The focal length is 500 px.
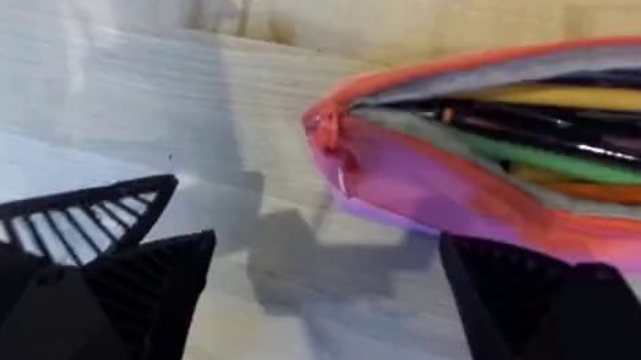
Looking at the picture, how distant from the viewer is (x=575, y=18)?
0.271m

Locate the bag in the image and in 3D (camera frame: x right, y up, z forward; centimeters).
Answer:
(426, 175), at (4.6, 0.2, 21.6)

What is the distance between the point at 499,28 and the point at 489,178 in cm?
11.2

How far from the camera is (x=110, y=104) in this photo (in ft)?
1.094

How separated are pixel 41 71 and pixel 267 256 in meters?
0.202

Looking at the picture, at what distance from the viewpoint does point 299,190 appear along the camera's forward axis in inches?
12.01

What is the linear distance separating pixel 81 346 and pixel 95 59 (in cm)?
26.5

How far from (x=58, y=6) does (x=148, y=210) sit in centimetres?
20.7

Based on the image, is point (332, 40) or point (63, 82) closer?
point (332, 40)

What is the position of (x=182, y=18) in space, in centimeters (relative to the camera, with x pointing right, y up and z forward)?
(-8.7, 10.2, 32.2)

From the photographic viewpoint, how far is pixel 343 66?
299 mm

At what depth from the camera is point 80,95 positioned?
33.9 cm

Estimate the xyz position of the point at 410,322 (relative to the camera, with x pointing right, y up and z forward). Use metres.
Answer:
(0.052, -0.084, 0.290)

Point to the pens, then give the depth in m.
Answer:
(564,99), 0.230 m

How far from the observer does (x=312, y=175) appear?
0.995 feet

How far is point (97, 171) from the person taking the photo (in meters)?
0.336

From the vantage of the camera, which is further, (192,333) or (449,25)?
(192,333)

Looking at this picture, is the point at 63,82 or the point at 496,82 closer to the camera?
the point at 496,82

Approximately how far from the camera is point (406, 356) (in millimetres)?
291
